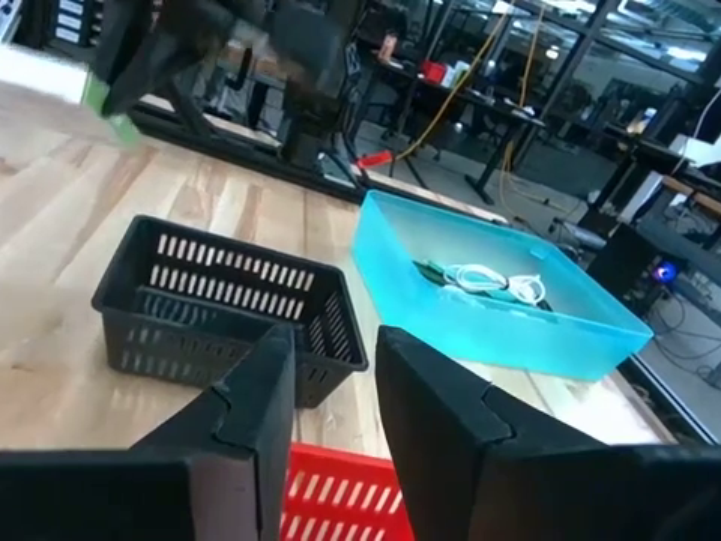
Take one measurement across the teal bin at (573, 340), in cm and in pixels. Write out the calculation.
Actual span: about 27.7 cm
Edge pixels: (355, 257), (647, 339)
Apparent span = sqrt((647 - 355)^2 + (339 - 257)^2) = 303 px
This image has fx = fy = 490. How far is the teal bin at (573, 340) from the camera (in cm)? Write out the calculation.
Depth = focal length * actual span / apparent span = 490 * 27.7 / 303 = 44.8 cm
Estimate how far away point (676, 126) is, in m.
3.530
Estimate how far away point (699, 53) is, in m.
4.123
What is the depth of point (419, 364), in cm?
8.5
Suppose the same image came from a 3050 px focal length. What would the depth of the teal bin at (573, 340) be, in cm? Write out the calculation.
Depth = focal length * actual span / apparent span = 3050 * 27.7 / 303 = 278.8 cm
